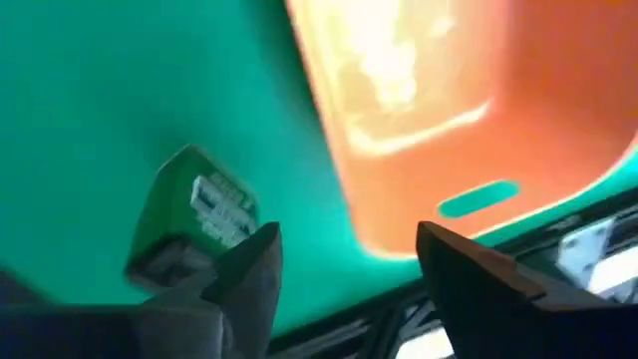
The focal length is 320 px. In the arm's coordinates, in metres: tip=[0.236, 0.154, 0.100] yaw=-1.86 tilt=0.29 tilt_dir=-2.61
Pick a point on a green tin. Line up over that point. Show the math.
Green tin: pixel (189, 224)
Going straight down, the gripper lands at: (304, 122)
Error right in the image ≈ -0.060 m
Error up in the image ≈ -0.015 m
Image right, in the arm's axes = (cos(yaw), sin(yaw)) = (cos(-1.86), sin(-1.86)) = (-0.285, -0.958)
Image up, in the arm's axes = (-sin(yaw), cos(yaw)) = (0.958, -0.285)
Move = error right · image right + error up · image up = -0.060 · (-0.285, -0.958) + (-0.015) · (0.958, -0.285) = (0.003, 0.062) m
New position = tip + move = (0.236, 0.154) + (0.003, 0.062) = (0.239, 0.216) m
Distance to move = √(0.003² + 0.062²) = 0.062 m
Lined up before the move (within 0.02 m)? 0.062 ≥ 0.02, so no
